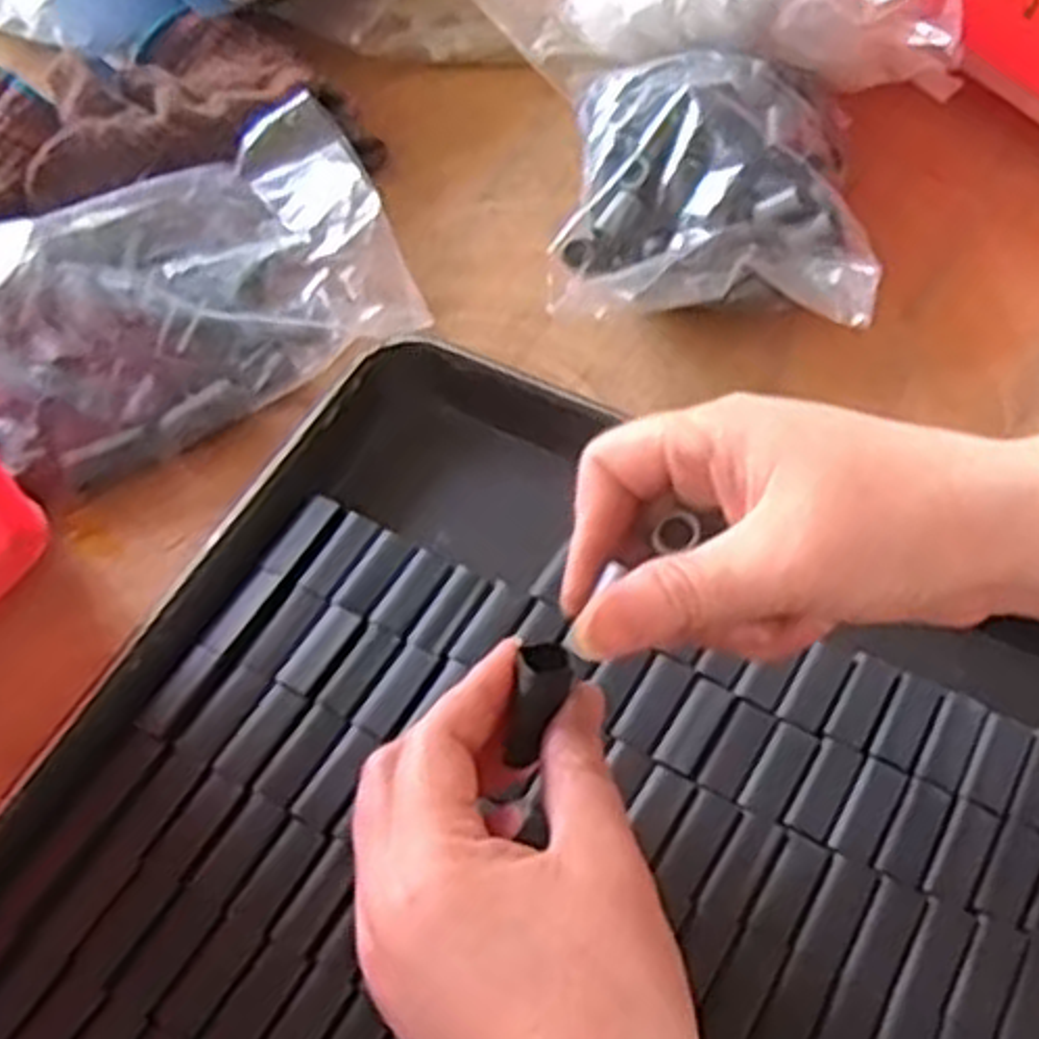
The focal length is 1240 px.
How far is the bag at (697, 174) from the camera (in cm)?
49.3
